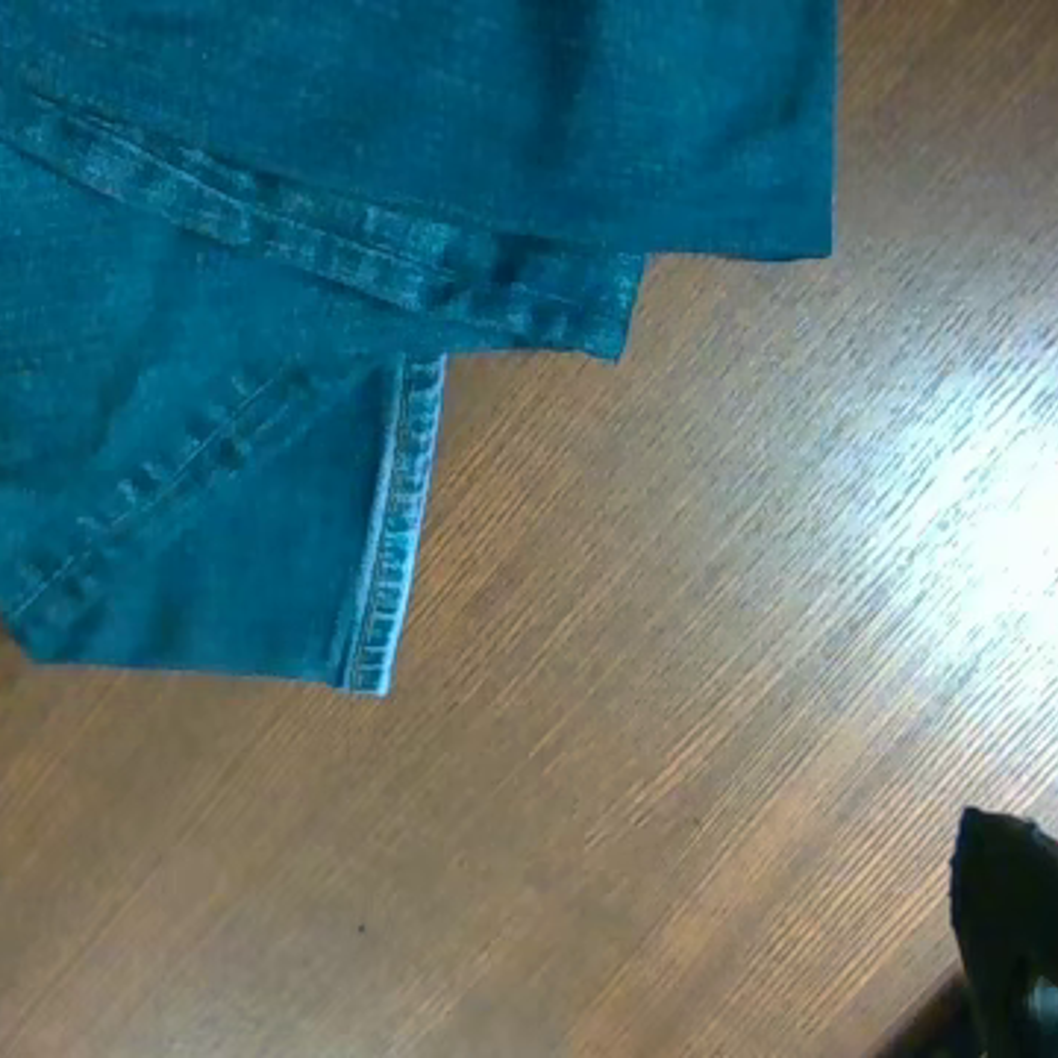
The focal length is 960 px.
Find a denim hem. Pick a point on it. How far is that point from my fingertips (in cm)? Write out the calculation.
Where the fingertips would meet: at (433, 876), depth ≈ 9.5 cm
Denim hem: at (389, 571), depth ≈ 28.6 cm
Ahead = object depth − fingertip depth = 28.6 − 9.5 = 19.1 cm
Right of the fingertips ≈ -1.3 cm
Down from the fingertips ≈ -2.1 cm
Total distance = √(ahead² + right² + down²) = √(19.1² + (-1.3)² + (-2.1)²) = 19.3 cm
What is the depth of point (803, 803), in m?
0.309
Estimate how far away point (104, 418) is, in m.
0.248
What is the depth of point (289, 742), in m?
0.305
